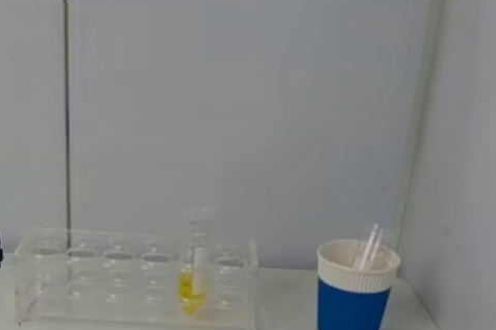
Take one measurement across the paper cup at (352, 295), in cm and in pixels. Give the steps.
True size ≈ 6.4 cm
Edge pixels: (318, 295), (388, 296)
Apparent size = √((388 - 318)² + (296 - 295)²) = 70 px
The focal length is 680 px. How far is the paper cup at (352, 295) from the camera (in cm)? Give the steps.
Depth = focal length · true size / apparent size = 680 · 6.4 / 70 = 62.2 cm
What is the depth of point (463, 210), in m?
0.663
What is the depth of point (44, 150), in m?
0.795
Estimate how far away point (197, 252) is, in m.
0.664
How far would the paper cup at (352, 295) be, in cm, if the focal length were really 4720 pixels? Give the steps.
Depth = focal length · true size / apparent size = 4720 · 6.4 / 70 = 431.5 cm
